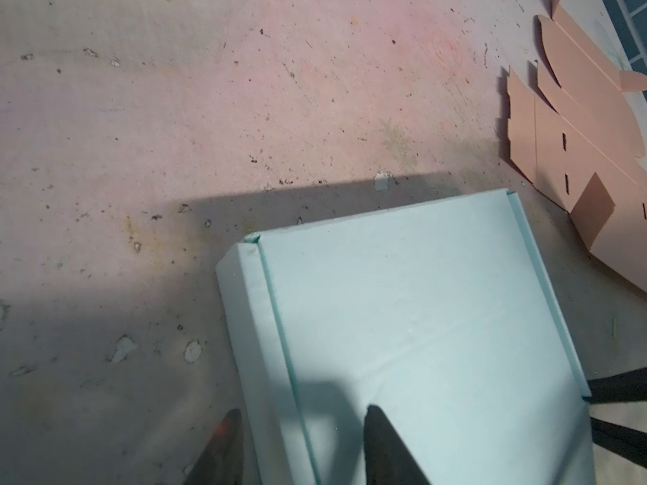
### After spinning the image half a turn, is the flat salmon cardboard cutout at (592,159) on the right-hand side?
no

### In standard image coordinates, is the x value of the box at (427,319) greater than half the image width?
yes

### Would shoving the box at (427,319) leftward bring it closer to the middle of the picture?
yes

